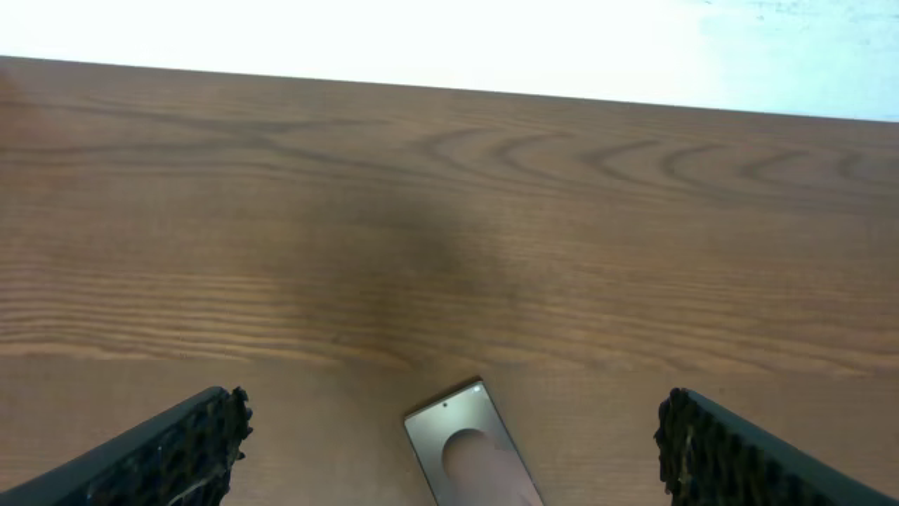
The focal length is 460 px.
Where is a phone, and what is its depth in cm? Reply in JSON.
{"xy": [472, 465], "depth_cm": 36.3}
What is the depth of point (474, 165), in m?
0.52
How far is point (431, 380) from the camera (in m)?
0.40
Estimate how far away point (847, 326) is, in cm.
46.7
